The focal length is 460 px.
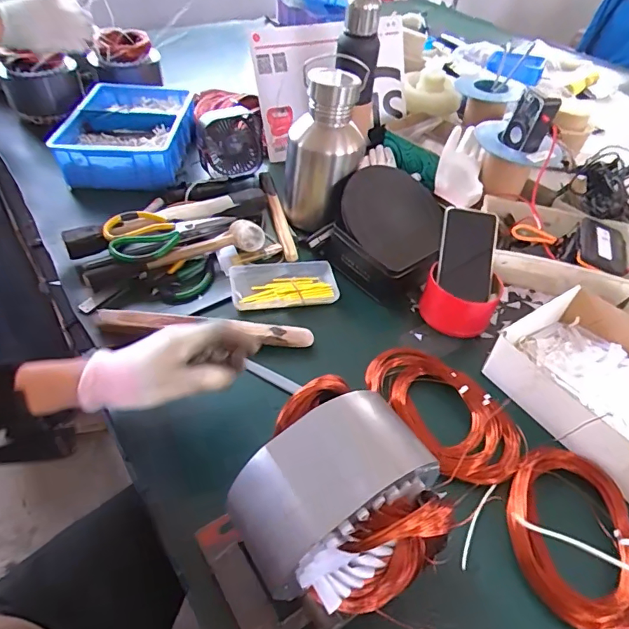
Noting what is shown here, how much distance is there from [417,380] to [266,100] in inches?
30.01

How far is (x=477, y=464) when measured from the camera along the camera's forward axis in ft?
1.664

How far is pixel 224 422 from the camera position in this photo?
1.794 ft

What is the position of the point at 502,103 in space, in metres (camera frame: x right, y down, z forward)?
(0.390, -0.436, 0.954)

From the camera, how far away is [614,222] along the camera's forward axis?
800mm

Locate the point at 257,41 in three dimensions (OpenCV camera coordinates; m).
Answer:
(-0.113, -0.543, 0.916)

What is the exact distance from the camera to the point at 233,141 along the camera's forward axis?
0.872 meters

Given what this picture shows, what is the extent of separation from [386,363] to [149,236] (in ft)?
1.335

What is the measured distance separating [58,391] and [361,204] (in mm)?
482

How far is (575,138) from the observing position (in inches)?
38.91

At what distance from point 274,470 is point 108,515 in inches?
17.40

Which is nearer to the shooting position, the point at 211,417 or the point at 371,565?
the point at 371,565

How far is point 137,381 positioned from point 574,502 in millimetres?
467

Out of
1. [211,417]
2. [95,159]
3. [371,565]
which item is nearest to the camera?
[371,565]

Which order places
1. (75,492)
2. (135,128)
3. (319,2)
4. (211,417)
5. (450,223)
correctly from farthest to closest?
(319,2)
(75,492)
(135,128)
(450,223)
(211,417)

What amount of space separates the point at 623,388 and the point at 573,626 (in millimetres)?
282

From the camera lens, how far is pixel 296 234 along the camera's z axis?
32.56 inches

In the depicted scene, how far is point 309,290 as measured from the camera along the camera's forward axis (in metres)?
0.696

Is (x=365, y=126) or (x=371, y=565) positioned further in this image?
(x=365, y=126)

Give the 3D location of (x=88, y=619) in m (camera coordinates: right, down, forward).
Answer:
(-0.265, 0.358, 0.540)

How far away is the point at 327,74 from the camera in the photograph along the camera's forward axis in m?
0.723

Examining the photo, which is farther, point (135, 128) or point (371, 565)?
point (135, 128)

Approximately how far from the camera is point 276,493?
1.006 ft
